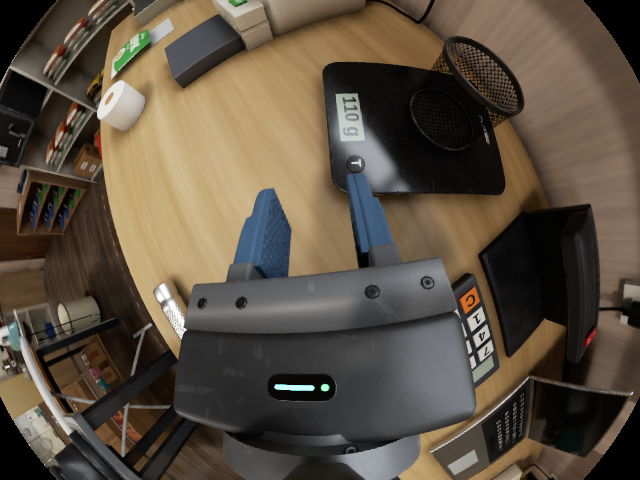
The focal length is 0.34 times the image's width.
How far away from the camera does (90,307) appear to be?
3.002 ft

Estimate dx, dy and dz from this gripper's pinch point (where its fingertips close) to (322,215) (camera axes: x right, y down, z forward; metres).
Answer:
(0.005, -0.003, 0.084)

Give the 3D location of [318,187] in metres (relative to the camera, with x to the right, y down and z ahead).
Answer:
(-0.002, -0.053, 0.213)

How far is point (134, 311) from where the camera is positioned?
100.6cm

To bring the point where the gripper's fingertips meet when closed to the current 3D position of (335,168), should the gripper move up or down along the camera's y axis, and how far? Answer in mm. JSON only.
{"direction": "up", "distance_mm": 46}

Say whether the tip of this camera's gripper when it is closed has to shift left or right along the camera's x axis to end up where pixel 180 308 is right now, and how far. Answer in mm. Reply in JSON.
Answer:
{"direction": "left", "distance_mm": 155}

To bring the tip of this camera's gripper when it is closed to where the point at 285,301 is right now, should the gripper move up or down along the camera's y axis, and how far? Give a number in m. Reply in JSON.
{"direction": "down", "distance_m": 0.041}

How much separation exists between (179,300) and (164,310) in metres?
0.023

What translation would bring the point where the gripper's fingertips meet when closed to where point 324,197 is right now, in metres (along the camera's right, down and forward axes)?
(0.007, -0.021, 0.083)

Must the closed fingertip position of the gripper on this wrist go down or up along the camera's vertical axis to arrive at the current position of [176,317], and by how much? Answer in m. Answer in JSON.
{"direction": "down", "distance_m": 0.107}

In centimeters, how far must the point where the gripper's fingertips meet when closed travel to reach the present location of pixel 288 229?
2.5

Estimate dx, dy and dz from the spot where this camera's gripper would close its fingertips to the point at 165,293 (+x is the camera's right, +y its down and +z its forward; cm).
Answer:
(-17.1, 8.2, 6.4)

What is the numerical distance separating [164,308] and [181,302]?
0.023m

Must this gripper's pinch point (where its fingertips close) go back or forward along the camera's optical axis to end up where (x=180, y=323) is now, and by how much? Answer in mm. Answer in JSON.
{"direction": "forward", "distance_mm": 60}

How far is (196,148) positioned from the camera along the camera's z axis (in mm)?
216

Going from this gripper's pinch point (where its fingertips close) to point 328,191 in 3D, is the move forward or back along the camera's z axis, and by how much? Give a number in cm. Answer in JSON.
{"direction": "forward", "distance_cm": 8.3}

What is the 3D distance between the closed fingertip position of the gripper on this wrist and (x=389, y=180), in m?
0.100

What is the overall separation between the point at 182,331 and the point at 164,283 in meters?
0.058

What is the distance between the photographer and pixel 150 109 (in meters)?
0.218

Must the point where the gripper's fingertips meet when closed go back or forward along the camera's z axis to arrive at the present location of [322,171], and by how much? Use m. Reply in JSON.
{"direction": "forward", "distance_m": 0.083}
